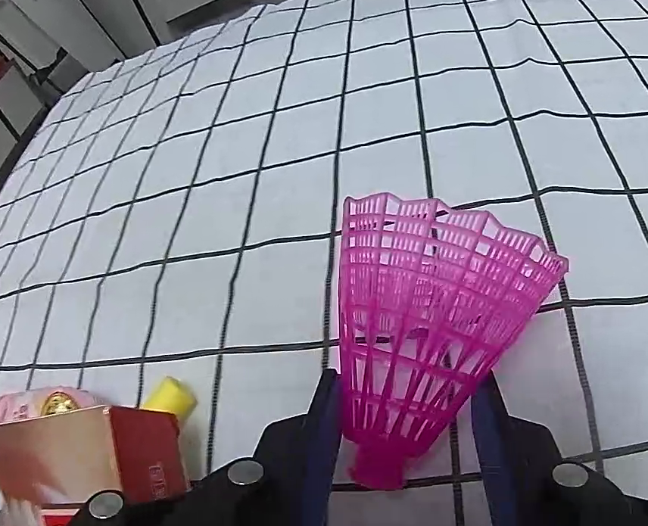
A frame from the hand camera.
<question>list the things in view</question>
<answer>A pink shuttlecock, a red and tan box, a yellow object, a pink item with a gold detail, a white checked cloth and black gripper fingers.</answer>
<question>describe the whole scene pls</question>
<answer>The camera looks over a surface covered in a white cloth with dark grid lines. A pink plastic shuttlecock is between the gripper's fingers, with its narrow end towards the camera. At the lower left there's a red and tan box, with a yellow object and something pink with a gold detail behind it.</answer>
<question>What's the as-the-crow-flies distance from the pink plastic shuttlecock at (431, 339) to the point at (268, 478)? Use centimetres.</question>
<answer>The distance is about 4.7 cm.</answer>
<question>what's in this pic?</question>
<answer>A bright pink plastic shuttlecock sits between two dark gripper fingers above a white cloth with a black grid pattern.</answer>
